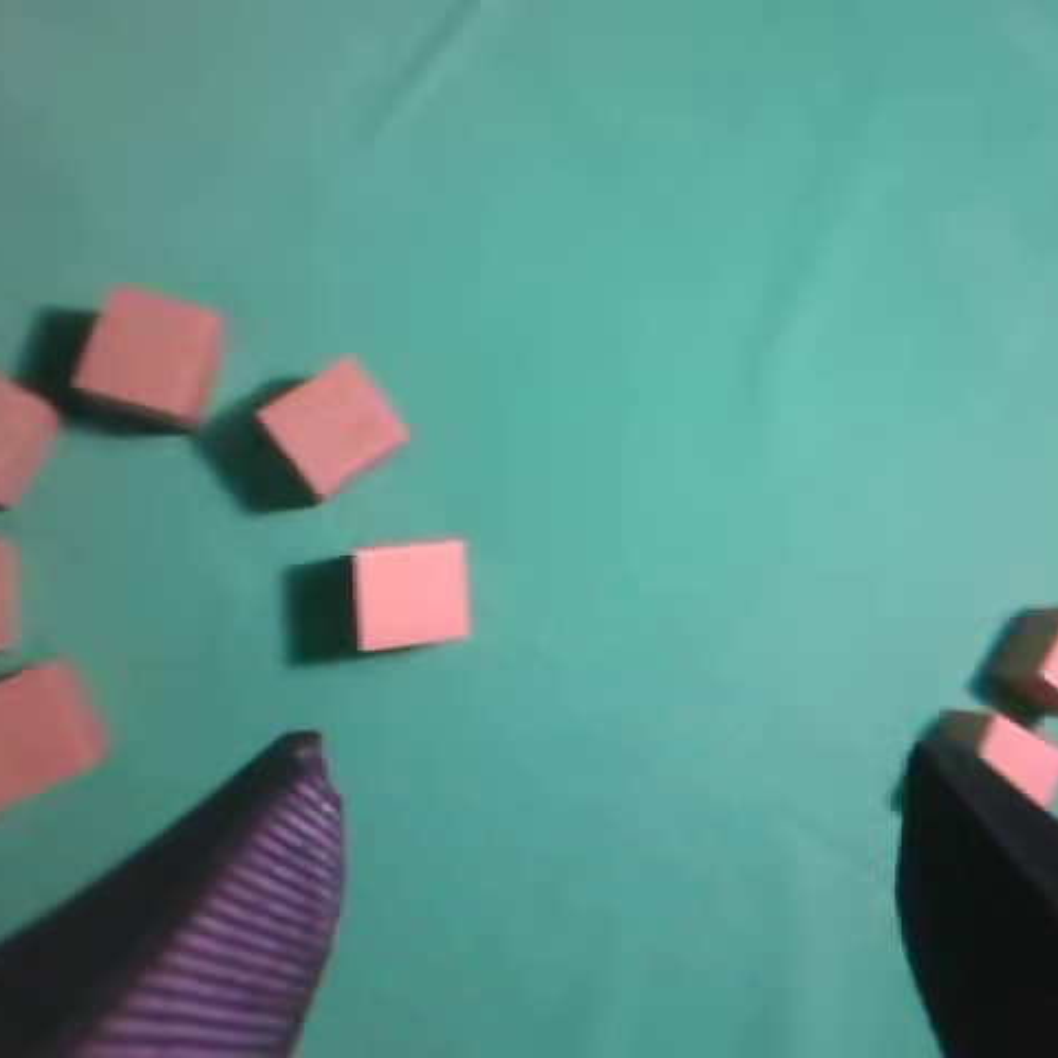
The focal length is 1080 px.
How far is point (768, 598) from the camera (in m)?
0.372
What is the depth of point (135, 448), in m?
0.319
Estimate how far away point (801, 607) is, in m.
0.375
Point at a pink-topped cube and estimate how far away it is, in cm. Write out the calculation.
Pixel: (148, 364)
Endpoints: (133, 414), (171, 299)
Size in the image = √((171 - 133)² + (414 - 299)²) = 121 px
Actual size ≈ 3.3 cm
Distance from the camera = focal length · actual size / size in the image = 1080 · 3.3 / 121 = 29.5 cm
